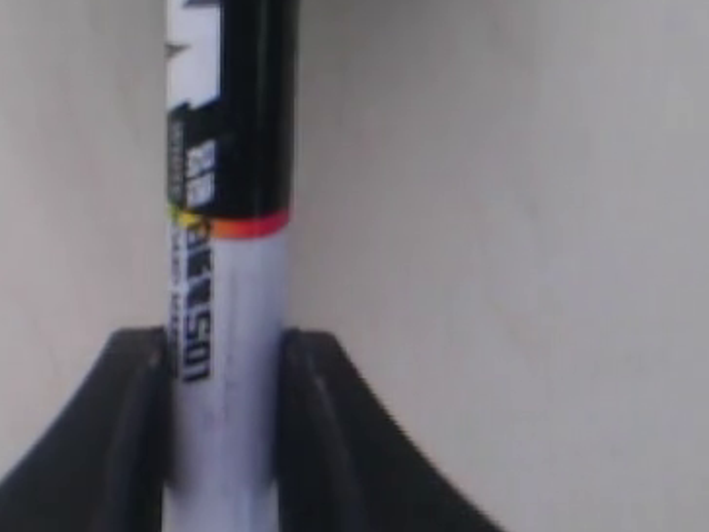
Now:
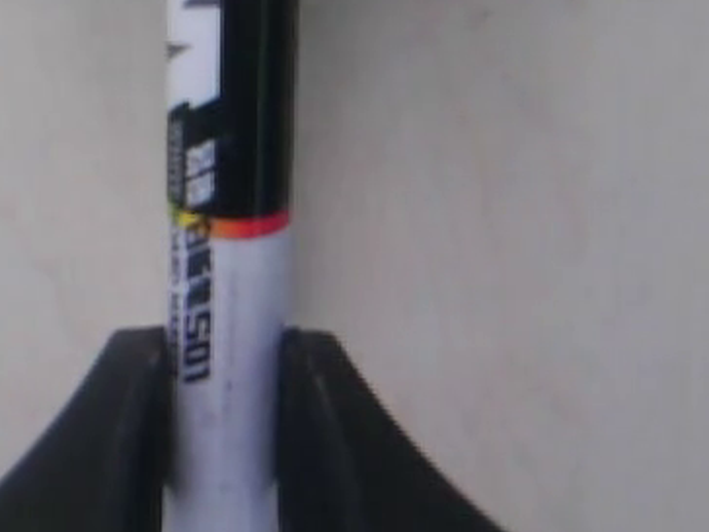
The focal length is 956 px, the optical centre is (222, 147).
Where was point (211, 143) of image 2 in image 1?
moved
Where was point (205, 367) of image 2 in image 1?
moved
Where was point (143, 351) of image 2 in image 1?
on the gripper
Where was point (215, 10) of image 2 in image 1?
moved
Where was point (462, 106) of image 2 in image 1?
out of view
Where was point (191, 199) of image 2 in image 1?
moved
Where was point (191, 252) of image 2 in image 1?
moved
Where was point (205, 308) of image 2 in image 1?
moved
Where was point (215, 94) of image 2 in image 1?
moved
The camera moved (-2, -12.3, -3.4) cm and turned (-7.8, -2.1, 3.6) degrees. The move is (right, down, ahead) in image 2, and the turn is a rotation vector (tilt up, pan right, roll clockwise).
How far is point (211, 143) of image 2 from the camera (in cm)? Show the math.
In image 1: it moved, so can't triangulate
Depth ~ 9.7 cm
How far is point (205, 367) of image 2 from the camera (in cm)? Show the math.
In image 1: it moved, so can't triangulate
Depth ~ 10.4 cm
